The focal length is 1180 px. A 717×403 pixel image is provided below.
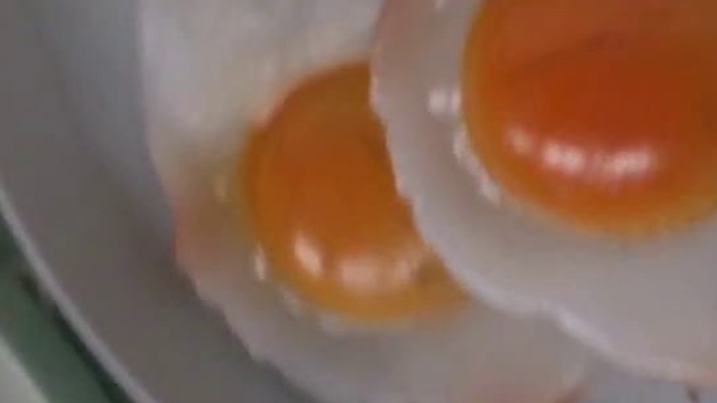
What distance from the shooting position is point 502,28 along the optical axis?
0.148m

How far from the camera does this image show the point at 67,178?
0.183 m

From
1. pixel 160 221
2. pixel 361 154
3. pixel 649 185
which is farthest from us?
pixel 160 221

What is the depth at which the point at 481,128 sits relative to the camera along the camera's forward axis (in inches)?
5.98

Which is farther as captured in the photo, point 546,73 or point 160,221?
point 160,221

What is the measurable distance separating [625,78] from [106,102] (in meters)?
0.085

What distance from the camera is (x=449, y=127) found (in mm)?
157

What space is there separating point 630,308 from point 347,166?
4.4 centimetres

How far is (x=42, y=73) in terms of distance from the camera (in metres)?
0.183

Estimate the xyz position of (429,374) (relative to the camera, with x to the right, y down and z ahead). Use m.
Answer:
(0.011, 0.025, 0.175)

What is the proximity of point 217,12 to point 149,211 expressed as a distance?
35 mm

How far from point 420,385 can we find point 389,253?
0.83 inches

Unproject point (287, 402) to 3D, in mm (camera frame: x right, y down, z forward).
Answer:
(-10, 30, 181)

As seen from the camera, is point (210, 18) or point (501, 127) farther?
point (210, 18)

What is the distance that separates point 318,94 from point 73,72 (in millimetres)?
41

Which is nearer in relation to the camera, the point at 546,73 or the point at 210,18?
the point at 546,73

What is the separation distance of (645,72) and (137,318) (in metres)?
0.085

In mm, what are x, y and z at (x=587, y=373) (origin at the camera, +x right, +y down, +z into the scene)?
(33, 25, 168)

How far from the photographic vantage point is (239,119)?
0.578 feet

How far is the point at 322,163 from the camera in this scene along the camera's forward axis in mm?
169

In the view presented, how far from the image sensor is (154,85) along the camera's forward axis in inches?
7.07

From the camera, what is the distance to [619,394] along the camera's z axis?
0.171 meters

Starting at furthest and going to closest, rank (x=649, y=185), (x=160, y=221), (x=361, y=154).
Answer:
(x=160, y=221), (x=361, y=154), (x=649, y=185)
